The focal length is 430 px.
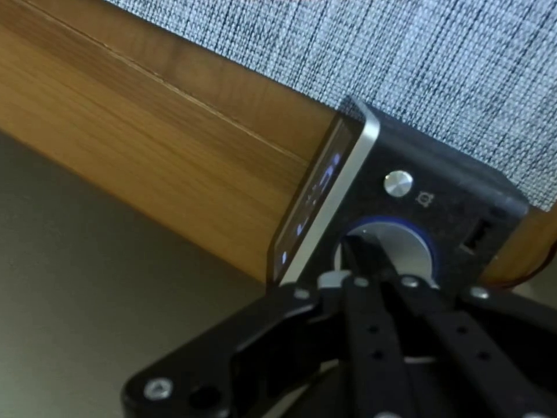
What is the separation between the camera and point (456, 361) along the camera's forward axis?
8.7cm

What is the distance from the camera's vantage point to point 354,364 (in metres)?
0.086

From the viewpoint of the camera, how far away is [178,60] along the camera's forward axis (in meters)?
0.233

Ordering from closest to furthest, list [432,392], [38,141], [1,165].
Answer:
[432,392], [38,141], [1,165]

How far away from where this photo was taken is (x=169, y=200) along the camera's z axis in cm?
26.1

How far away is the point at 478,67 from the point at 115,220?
0.779ft

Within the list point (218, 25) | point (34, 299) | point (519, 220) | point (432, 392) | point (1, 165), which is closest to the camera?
point (432, 392)

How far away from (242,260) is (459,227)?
0.462ft

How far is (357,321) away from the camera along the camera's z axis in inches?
3.97

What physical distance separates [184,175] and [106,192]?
0.057 m

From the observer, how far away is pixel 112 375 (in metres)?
0.335

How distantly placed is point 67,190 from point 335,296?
228 millimetres

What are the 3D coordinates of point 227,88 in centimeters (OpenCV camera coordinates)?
(-2.8, -6.5, 23.2)

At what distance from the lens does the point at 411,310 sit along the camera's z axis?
0.112m

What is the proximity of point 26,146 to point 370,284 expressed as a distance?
0.802ft

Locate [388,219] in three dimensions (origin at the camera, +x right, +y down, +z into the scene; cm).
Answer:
(4.2, 0.4, 16.1)

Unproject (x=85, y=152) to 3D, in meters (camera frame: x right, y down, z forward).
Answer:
(-0.119, -0.034, 0.264)

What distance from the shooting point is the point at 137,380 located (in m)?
0.089

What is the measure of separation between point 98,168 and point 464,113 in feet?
0.693

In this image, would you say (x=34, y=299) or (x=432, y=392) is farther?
(x=34, y=299)

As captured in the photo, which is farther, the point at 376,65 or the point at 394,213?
the point at 376,65

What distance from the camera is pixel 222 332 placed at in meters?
0.104

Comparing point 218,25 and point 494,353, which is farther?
point 218,25
